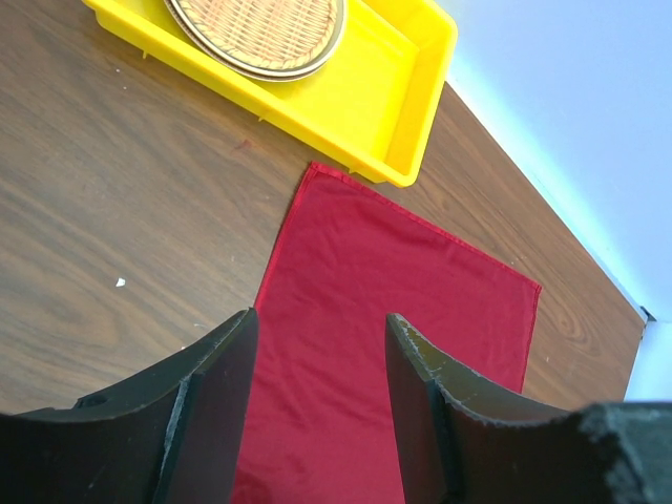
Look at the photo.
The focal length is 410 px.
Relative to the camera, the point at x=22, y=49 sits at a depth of 14.0 in.
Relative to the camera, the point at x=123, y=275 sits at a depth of 15.2 in.
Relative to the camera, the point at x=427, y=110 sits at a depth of 19.9 in.
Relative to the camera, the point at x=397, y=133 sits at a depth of 21.1 in.
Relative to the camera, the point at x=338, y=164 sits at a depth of 20.0 in.
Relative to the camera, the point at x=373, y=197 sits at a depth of 20.9 in.
